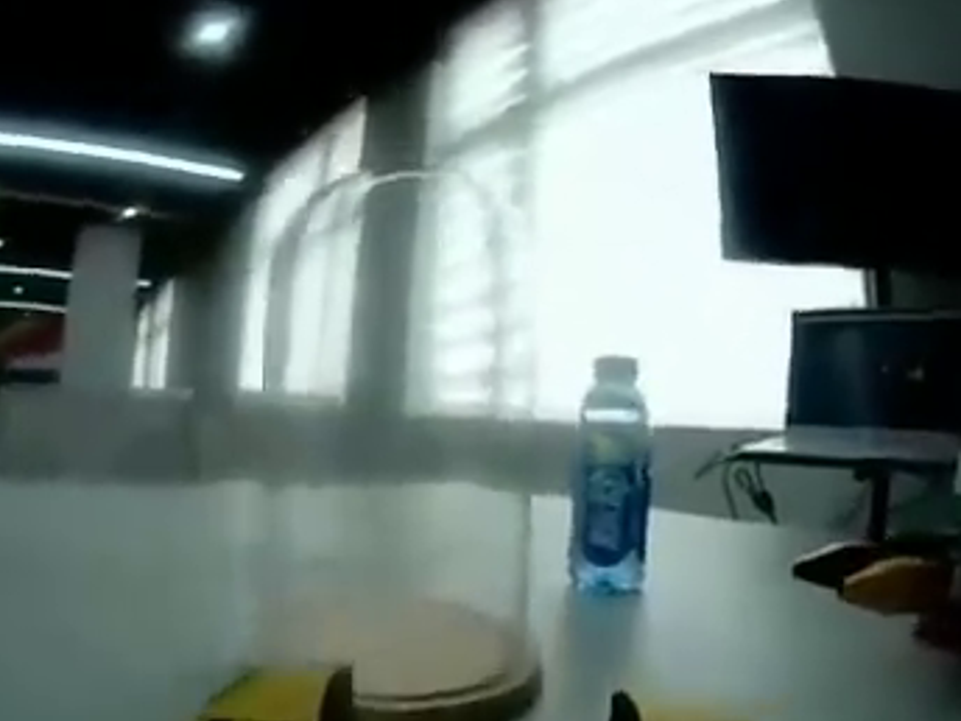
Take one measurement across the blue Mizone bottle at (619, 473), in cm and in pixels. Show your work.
Actual size ≈ 6.7 cm
Edge pixels: (577, 472), (649, 475)
Size in pixels = √((649 - 577)² + (475 - 472)²) = 72 px
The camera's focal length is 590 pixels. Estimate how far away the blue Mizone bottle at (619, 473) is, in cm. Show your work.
Depth = focal length × actual size / size in pixels = 590 × 6.7 / 72 = 54.9 cm
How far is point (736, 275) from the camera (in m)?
1.379
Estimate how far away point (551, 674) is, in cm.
34.1
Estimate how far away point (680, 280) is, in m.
1.505
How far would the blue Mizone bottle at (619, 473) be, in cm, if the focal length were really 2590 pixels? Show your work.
Depth = focal length × actual size / size in pixels = 2590 × 6.7 / 72 = 241.0 cm
